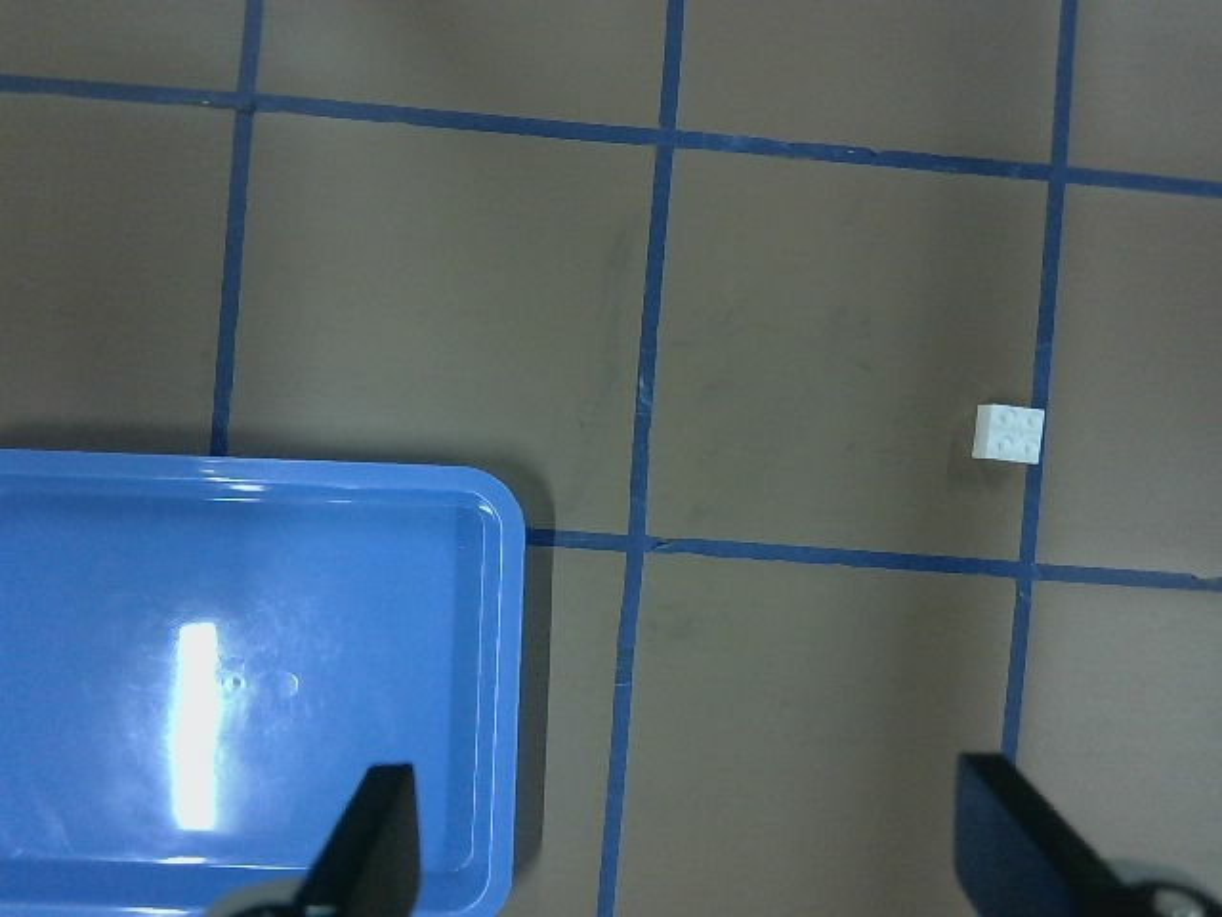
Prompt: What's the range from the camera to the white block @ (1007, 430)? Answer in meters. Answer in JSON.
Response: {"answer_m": 0.524}

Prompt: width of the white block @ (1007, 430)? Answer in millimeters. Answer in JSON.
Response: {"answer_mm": 37}

